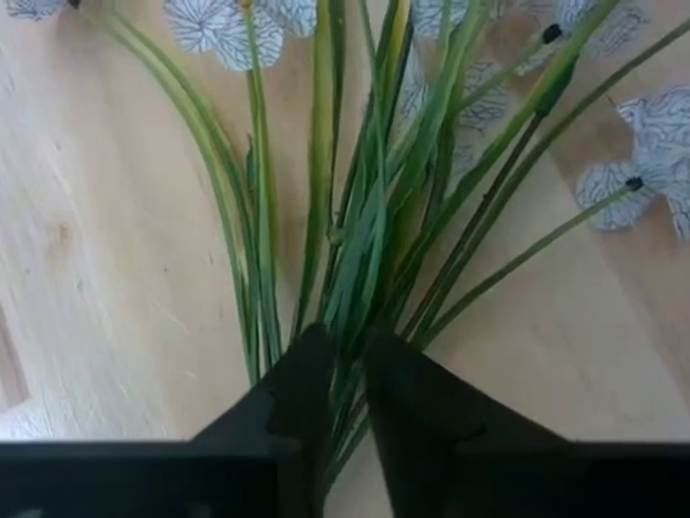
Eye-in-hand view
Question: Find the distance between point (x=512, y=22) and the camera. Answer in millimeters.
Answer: 122 millimeters, roughly.

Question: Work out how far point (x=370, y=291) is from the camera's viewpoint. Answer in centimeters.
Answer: The camera is 11.7 centimeters from point (x=370, y=291).

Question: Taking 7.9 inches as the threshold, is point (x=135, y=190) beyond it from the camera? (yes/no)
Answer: No.

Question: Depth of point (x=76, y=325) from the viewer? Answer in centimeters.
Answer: Approximately 15.3 centimeters.

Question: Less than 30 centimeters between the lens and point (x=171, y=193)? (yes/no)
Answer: Yes.

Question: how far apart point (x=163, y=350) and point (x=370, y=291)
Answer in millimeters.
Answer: About 74 millimeters.

